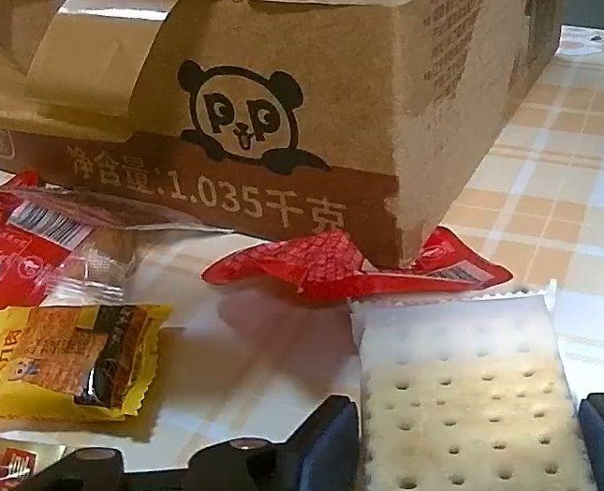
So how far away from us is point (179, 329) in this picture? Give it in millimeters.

207 millimeters

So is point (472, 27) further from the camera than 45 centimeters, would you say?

no

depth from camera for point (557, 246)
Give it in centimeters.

21.0 centimeters

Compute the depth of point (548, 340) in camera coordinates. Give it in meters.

0.137 meters

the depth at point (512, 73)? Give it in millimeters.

267 millimeters

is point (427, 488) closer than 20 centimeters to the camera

yes

